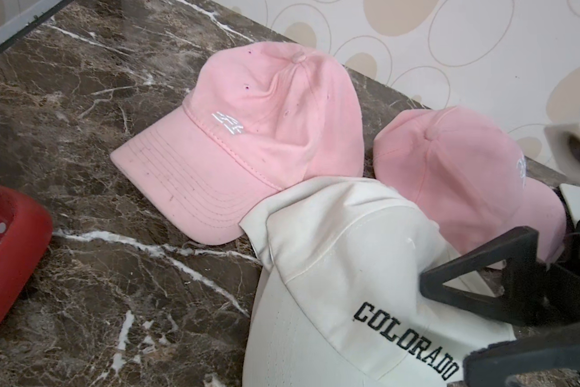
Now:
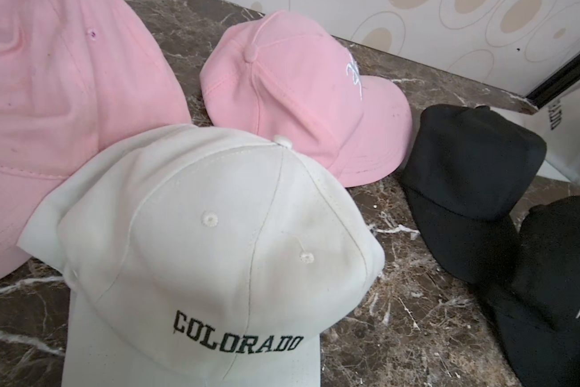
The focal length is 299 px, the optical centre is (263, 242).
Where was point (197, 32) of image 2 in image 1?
[371, 109]
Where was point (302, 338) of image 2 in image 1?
[457, 368]
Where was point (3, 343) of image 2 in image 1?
[212, 290]
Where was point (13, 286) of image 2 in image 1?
[224, 253]
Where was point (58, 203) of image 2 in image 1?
[273, 203]
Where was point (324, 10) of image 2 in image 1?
[478, 111]
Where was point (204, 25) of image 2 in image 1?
[376, 104]
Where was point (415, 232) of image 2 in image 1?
hidden
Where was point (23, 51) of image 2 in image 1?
[273, 99]
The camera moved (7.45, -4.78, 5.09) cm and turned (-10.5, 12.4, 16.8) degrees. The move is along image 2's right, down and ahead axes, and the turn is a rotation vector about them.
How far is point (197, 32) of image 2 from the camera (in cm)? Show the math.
In image 1: (371, 109)
Lens distortion: small, but non-square pixels can throw off triangulation
Depth by eye ~ 36.2 cm
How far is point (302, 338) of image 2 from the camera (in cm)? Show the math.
In image 1: (457, 368)
Lens distortion: small, but non-square pixels can throw off triangulation
Depth by eye ~ 18.5 cm
